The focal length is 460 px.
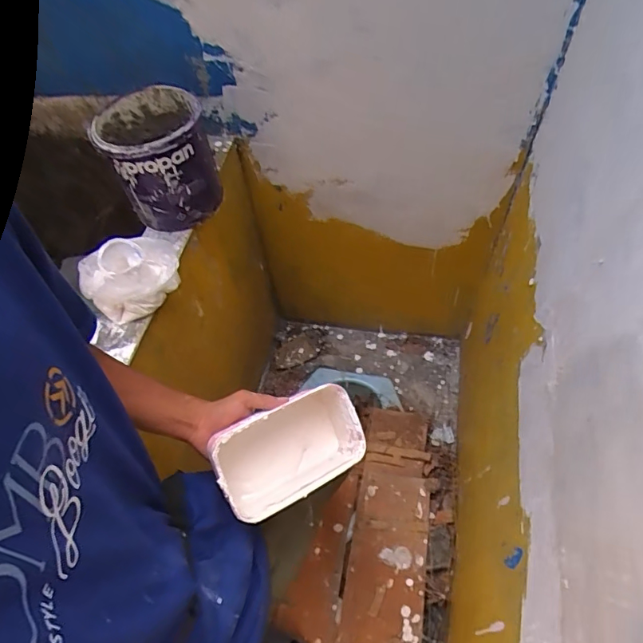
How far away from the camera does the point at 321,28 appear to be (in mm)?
911

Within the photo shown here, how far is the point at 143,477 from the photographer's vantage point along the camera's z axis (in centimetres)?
45.7

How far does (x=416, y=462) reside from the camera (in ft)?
4.226

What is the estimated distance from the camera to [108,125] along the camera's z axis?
0.819 metres

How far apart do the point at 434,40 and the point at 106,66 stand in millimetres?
700

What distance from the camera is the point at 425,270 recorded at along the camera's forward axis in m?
1.331

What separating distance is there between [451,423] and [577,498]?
88.1 cm

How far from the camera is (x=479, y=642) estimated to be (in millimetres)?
1077

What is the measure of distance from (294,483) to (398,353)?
3.148ft

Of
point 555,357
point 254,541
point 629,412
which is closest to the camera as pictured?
point 629,412

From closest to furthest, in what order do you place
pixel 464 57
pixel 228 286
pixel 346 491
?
pixel 464 57, pixel 228 286, pixel 346 491

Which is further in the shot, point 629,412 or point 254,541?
point 254,541

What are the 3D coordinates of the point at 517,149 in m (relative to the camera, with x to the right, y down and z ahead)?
(0.399, -0.350, 0.944)

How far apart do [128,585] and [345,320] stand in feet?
4.074

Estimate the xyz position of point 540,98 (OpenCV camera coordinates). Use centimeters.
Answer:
(39.9, -40.7, 84.6)

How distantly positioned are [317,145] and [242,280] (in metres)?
0.373

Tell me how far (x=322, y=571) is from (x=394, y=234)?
0.883 metres

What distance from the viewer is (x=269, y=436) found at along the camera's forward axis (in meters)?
0.632

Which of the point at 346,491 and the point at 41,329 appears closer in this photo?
the point at 41,329

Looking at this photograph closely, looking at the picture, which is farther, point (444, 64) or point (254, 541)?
point (444, 64)

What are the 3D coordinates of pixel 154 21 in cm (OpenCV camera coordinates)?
(-30.8, -55.3, 85.3)

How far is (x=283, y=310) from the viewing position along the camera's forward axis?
1.546 meters

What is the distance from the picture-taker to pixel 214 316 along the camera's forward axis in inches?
41.52
